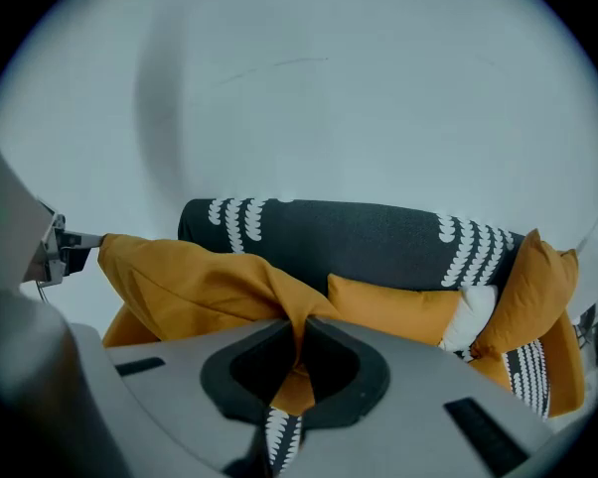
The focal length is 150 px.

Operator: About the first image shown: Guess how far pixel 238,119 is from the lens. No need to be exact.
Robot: Roughly 268 millimeters.
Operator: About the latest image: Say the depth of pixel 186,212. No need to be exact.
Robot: Pixel 186,212 sits about 441 millimeters away.
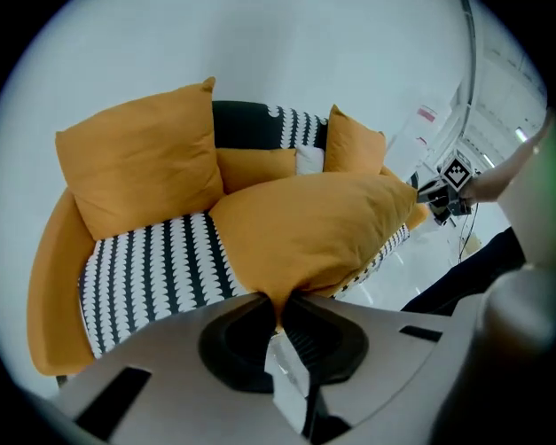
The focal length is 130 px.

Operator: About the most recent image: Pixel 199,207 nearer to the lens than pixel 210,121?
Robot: no
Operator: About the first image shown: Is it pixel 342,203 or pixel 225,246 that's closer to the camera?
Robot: The closer one is pixel 342,203.
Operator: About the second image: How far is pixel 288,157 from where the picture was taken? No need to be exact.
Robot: Around 524 millimeters.
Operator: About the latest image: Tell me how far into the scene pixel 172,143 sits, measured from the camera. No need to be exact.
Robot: 237 millimeters or so.
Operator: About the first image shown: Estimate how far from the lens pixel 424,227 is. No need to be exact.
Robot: Its depth is about 277 millimeters.
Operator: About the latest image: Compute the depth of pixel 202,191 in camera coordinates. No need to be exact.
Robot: Its depth is about 345 millimeters.
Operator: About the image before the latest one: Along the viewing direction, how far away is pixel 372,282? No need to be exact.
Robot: Approximately 331 millimeters.
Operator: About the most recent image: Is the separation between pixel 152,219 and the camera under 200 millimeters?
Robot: no
